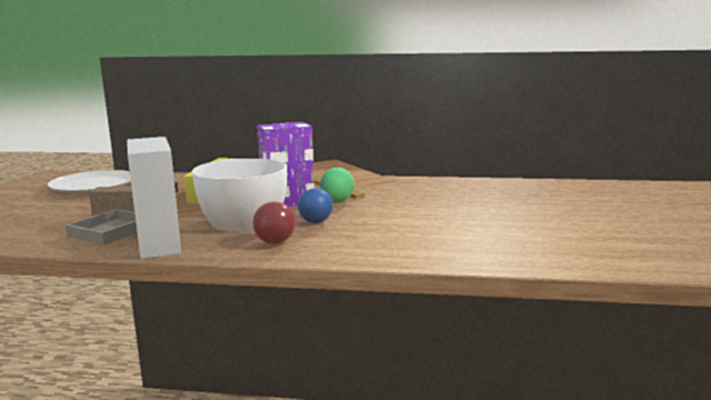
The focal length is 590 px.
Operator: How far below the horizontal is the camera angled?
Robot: around 16°
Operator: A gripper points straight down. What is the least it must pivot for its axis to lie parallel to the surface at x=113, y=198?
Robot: around 0°
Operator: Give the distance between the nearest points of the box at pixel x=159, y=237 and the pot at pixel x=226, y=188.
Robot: around 0.037 m
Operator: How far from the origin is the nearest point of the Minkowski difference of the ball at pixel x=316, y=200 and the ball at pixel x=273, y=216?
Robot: around 0.053 m
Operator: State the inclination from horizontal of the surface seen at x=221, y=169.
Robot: around 87°
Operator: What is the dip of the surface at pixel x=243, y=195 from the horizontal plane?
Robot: around 84°
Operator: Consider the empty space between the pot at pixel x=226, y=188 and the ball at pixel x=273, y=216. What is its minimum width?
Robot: around 0.027 m
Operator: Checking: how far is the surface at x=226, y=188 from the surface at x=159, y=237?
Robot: around 0.130 m
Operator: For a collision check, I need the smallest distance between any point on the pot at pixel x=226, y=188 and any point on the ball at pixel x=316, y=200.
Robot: around 0.026 m
